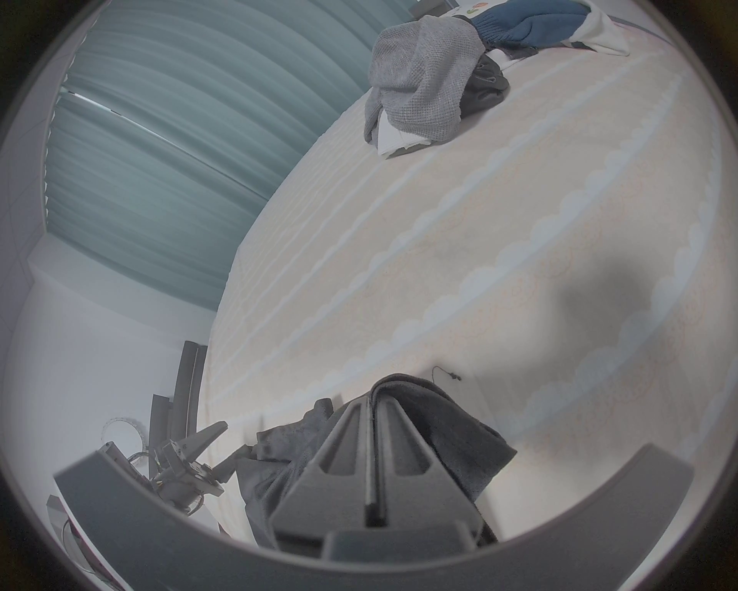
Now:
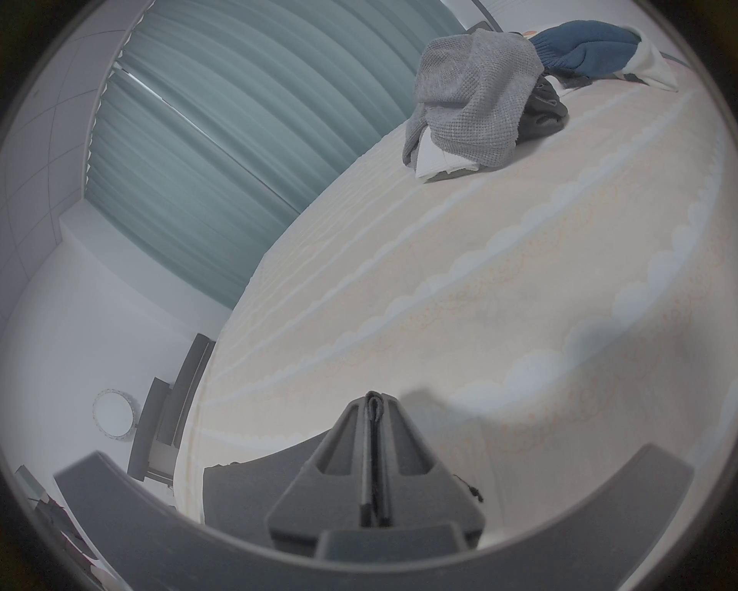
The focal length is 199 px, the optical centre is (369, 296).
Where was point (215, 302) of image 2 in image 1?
[197, 307]
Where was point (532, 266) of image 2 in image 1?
[471, 214]
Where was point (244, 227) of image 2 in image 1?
[212, 224]
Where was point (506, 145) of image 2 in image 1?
[450, 122]
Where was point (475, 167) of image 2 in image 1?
[428, 142]
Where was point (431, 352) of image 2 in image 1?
[407, 286]
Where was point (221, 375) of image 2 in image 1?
[224, 367]
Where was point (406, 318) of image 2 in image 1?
[385, 267]
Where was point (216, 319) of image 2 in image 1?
[201, 324]
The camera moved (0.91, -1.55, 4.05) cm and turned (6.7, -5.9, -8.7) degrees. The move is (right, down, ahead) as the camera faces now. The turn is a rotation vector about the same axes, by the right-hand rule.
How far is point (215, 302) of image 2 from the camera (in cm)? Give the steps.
Match in image 1: (197, 307)
Lens distortion: too large to triangulate
Estimated depth ≈ 202.6 cm
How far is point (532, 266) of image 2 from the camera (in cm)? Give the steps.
Match in image 1: (471, 214)
Lens distortion: too large to triangulate
Estimated depth ≈ 8.8 cm
